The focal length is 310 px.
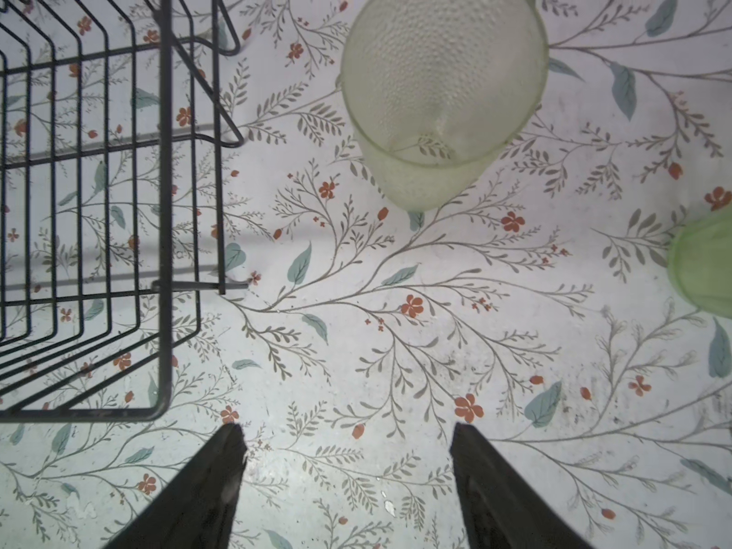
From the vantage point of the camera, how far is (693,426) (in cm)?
21.0

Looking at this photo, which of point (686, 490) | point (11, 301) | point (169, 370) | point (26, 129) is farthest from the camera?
point (26, 129)

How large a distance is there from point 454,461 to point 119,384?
28.1cm

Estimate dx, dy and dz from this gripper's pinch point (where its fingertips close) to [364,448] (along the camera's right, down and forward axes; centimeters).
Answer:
(0.5, 7.1, 13.2)

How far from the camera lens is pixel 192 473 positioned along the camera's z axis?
0.229 feet

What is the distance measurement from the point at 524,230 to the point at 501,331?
0.227 feet

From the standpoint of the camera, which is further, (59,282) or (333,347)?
(59,282)

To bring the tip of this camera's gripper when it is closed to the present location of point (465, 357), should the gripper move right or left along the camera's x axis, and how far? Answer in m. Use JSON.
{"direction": "right", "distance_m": 0.077}

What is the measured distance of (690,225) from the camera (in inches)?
8.07

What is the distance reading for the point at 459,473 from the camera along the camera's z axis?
9.4 cm

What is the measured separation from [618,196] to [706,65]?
0.10m

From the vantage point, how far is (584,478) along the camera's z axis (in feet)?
0.70

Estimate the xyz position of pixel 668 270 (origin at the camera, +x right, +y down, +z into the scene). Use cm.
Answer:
(19.8, -0.3, 21.3)

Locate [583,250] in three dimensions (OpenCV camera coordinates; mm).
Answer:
(149, -16, 220)

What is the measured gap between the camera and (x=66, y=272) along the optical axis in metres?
0.26

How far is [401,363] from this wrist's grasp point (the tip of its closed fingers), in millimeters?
137

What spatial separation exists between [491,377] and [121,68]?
396 mm

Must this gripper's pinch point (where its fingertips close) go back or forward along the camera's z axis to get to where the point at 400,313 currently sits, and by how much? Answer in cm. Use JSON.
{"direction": "forward", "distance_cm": 13.4}

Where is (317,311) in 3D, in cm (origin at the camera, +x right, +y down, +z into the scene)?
(-3.8, 2.7, 23.5)

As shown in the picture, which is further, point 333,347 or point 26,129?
point 26,129

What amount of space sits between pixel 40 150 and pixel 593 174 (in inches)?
18.36

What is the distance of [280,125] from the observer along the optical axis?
0.805 feet

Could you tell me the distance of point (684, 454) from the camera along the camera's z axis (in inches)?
8.24

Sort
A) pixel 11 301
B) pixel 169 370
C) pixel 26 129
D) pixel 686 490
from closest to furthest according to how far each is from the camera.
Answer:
pixel 169 370
pixel 686 490
pixel 11 301
pixel 26 129

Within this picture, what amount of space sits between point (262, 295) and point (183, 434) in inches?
4.82

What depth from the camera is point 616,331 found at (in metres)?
0.22

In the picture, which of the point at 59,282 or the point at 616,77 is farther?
the point at 59,282
